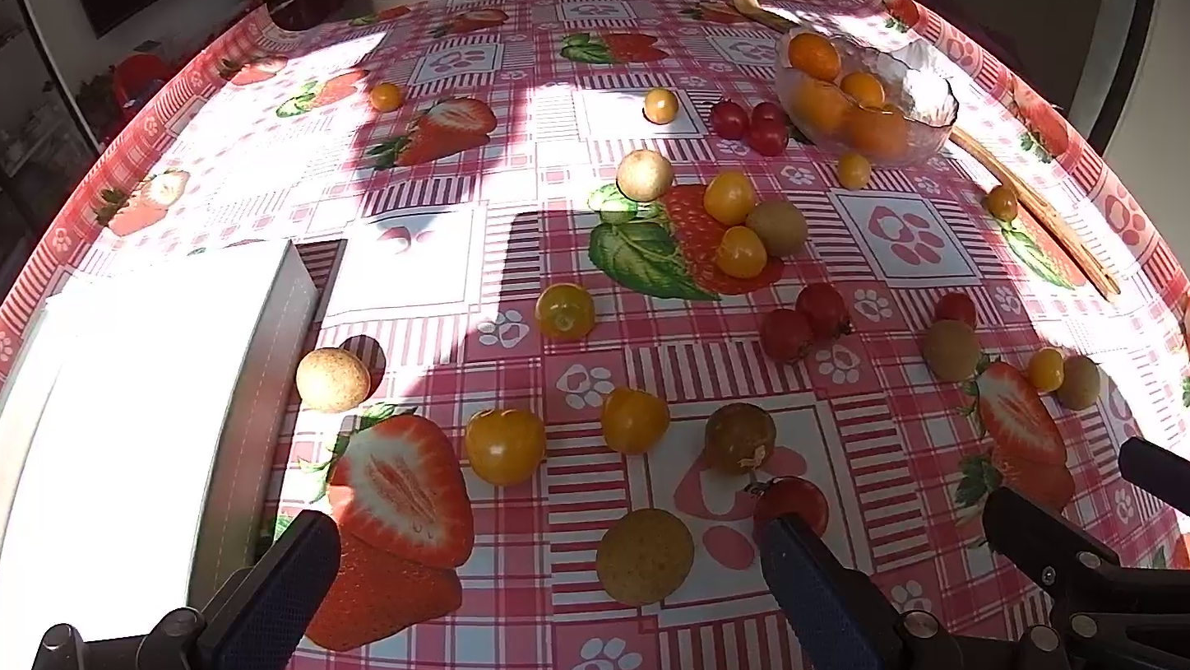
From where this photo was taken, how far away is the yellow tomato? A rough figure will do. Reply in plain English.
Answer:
Looks like 14 cm.
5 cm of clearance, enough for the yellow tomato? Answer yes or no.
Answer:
Yes.
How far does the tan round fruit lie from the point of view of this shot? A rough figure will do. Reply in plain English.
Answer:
Close to 12 cm.
